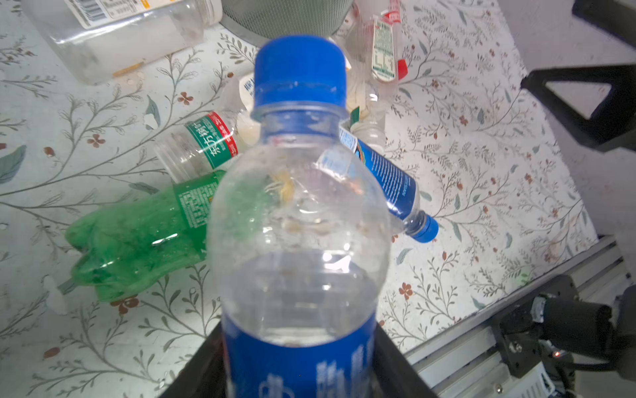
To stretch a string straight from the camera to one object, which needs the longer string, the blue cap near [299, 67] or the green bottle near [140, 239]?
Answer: The green bottle.
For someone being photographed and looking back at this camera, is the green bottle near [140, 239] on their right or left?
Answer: Right.
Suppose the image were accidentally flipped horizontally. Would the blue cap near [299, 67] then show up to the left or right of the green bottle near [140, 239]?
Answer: Left.
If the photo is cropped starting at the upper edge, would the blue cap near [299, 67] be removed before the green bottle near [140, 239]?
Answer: Yes.
